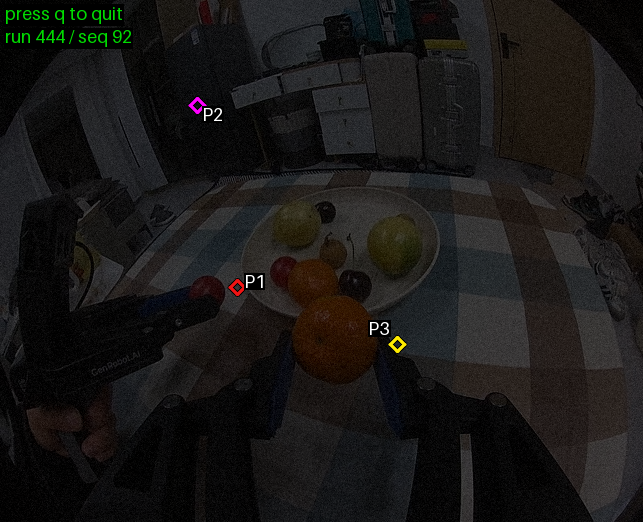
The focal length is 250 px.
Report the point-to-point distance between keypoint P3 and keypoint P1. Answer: 17.1 cm
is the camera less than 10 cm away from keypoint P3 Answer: No
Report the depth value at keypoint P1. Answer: 24.9 cm
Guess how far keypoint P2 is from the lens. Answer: 140.9 cm
